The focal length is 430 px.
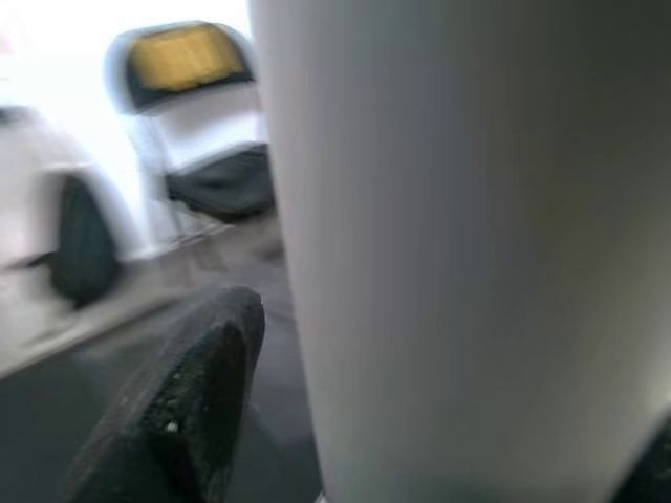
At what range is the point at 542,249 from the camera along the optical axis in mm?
47

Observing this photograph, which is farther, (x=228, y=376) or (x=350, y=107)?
(x=228, y=376)

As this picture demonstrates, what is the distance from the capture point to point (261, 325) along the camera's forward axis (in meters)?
0.094

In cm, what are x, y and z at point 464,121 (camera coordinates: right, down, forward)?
(1.3, -1.2, 4.2)

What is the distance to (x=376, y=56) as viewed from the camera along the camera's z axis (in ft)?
0.140

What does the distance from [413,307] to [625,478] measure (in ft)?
0.139

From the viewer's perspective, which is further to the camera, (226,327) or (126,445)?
(226,327)

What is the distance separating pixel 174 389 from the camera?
0.207ft

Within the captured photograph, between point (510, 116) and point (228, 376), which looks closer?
point (510, 116)

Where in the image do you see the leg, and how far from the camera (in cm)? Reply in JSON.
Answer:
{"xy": [472, 241], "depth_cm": 4.7}

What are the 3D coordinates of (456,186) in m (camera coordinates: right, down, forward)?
(0.013, -0.006, 0.045)

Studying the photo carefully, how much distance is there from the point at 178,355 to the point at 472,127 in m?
0.057

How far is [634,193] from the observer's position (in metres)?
0.043

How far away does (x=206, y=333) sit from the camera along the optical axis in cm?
7.5

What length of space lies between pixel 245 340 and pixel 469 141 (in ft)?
0.193

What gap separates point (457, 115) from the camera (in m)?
0.042

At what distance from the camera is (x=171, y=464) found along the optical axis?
0.062m

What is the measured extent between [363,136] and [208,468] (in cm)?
5.6
